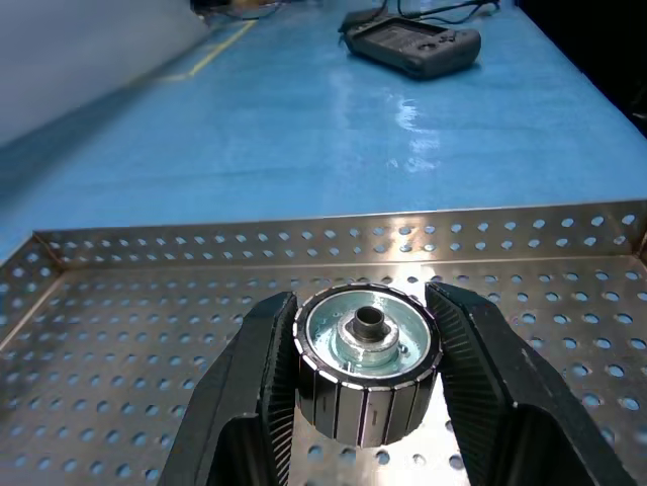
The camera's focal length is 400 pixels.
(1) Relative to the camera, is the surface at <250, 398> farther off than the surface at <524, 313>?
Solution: No.
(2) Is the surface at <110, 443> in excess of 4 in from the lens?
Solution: Yes.
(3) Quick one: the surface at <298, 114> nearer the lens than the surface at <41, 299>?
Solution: No.
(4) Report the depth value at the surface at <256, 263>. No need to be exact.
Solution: 11 in.
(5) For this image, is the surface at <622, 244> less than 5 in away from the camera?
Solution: No.
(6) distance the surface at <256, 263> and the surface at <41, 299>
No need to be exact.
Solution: 6 in.
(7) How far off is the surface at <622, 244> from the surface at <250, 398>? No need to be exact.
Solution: 9 in.
